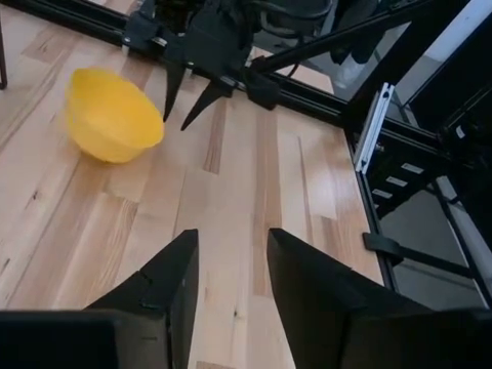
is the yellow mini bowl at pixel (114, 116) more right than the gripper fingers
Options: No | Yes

No

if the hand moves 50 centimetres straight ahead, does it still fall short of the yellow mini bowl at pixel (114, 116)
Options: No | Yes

No

